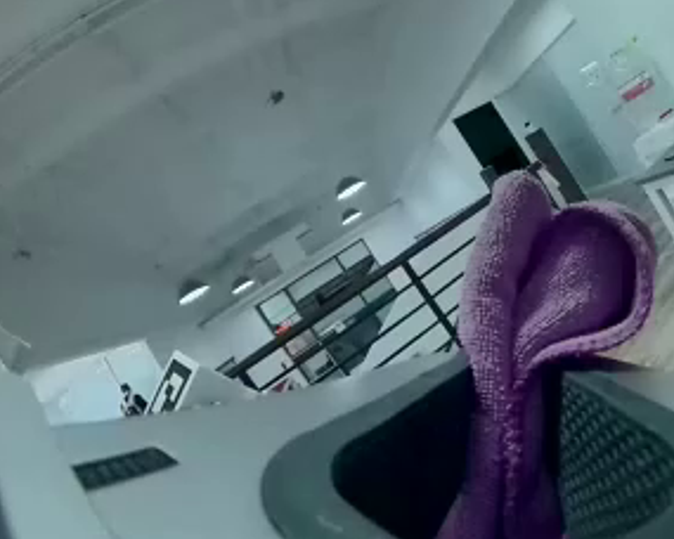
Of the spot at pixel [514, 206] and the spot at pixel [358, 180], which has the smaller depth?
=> The spot at pixel [514, 206].
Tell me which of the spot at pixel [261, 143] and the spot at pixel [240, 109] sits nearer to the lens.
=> The spot at pixel [240, 109].
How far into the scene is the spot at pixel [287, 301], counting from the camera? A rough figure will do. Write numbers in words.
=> Twenty-two feet.
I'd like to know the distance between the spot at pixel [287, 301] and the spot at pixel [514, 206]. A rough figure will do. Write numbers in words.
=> Twenty-two feet.
